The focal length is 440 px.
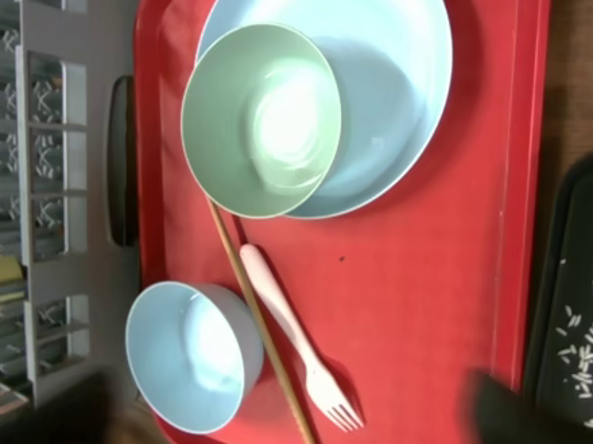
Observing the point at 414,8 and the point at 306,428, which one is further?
the point at 306,428

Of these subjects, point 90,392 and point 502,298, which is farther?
point 502,298

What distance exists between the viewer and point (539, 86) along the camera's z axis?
232 mm

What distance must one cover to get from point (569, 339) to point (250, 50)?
0.264 meters

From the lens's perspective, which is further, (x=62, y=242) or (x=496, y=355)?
(x=62, y=242)

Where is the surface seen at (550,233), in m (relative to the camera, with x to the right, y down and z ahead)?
(0.142, 0.006, 0.245)

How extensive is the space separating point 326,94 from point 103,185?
0.666 ft

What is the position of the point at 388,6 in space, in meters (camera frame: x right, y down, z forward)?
(0.056, -0.132, 0.267)

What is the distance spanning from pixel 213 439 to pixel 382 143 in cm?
29.7

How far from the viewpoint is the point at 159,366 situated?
0.370 metres

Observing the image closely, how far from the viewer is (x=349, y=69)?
0.946 ft

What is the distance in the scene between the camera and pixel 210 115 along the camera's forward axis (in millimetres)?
310

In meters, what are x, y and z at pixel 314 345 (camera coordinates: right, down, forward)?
(0.013, 0.092, 0.327)

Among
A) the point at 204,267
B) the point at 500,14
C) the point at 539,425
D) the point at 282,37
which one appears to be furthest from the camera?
the point at 204,267

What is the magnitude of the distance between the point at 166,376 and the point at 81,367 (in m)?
0.076

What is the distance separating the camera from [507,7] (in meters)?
0.246

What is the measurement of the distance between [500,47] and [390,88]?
0.214ft

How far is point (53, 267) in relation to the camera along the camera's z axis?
340 mm

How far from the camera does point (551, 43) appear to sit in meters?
0.239

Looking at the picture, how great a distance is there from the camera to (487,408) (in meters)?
0.081

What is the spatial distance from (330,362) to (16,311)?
1.130 ft

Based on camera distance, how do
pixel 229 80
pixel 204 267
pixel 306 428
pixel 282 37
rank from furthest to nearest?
1. pixel 204 267
2. pixel 306 428
3. pixel 229 80
4. pixel 282 37

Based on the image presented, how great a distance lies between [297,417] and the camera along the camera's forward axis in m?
0.335
